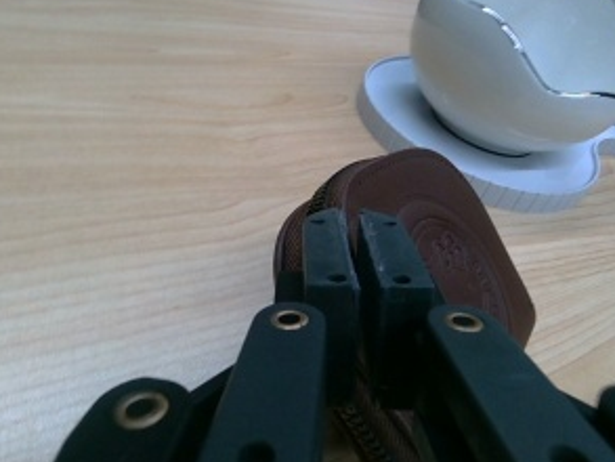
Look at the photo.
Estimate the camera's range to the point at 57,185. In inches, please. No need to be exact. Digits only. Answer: 8
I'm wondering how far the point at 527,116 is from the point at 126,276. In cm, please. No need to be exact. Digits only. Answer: 21
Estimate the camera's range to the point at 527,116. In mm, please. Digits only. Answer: 238
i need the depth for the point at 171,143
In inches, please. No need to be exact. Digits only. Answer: 9
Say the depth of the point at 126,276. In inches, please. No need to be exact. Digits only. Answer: 7
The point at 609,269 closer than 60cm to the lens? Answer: Yes
